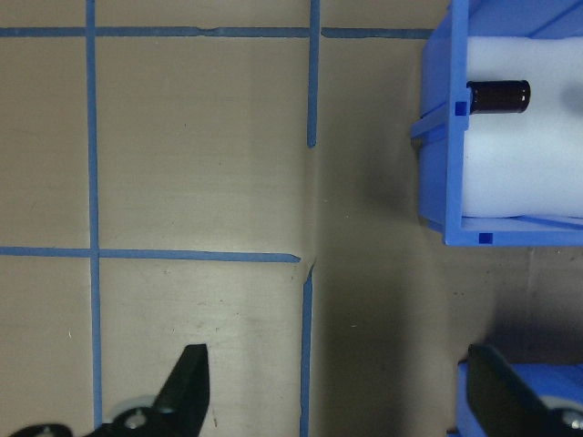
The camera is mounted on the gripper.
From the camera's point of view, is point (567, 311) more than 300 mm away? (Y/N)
Y
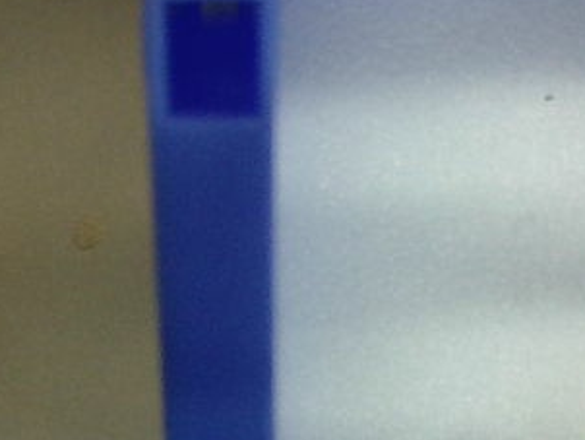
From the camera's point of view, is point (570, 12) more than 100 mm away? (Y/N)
Y
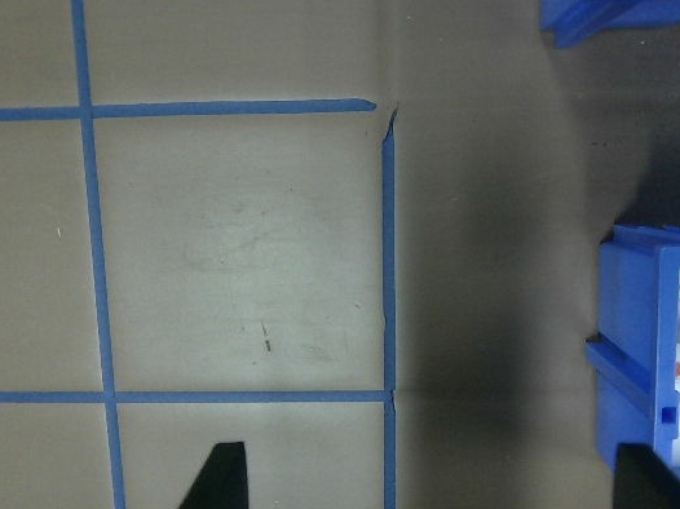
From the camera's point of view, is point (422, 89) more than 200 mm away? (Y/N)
Y
